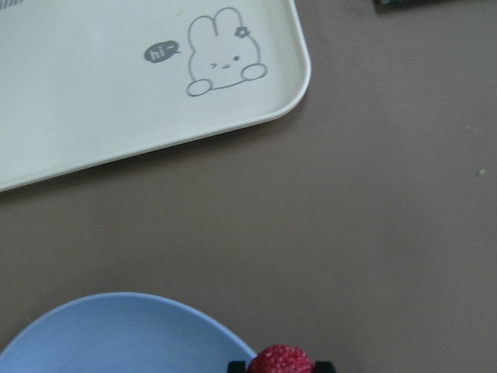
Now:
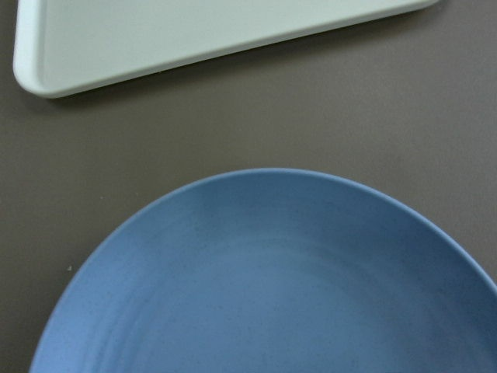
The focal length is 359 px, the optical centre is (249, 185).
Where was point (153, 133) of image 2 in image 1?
[55, 227]
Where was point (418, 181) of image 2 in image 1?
[264, 280]
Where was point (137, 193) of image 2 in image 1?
[43, 284]
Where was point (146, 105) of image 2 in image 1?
[49, 200]
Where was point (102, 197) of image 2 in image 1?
[16, 286]
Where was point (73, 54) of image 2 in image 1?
out of view
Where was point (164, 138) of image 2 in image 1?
[64, 233]
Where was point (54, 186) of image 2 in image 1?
out of view
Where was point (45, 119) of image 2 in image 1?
out of view
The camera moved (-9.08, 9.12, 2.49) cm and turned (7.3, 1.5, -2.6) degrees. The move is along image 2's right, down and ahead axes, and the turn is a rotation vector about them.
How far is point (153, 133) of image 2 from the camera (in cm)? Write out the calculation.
Same point in image 1: (55, 227)
Lens distortion: small
Corrected for the turn = (55, 227) rotated by (-7.3, -1.5, 2.6) degrees = (35, 266)
Shift in y = 266 − 133 = 133 px
Pixels from centre = 266 − 185 = 81 px
Depth = (focal length × move down − pixels from centre × move ahead) / shift = (359 × 9.12 − 81 × 2.49) / 133 = (3274.08 − 201.69) / 133 = 3072.39 / 133 = 23.1 cm
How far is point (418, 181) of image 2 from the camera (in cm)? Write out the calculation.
Same point in image 1: (264, 280)
Lens distortion: small
Corrected for the turn = (264, 280) rotated by (-7.3, -1.5, 2.6) degrees = (249, 331)
Shift in x = 249 − 418 = -169 px
Pixels from centre = 249 − 249 = 0 px
Depth = (focal length × move right − pixels from centre × move ahead) / shift = (359 × (-9.08) − 0 × 2.49) / (-169) = (-3259.72 − 0) / (-169) = -3259.72 / (-169) = 19.3 cm
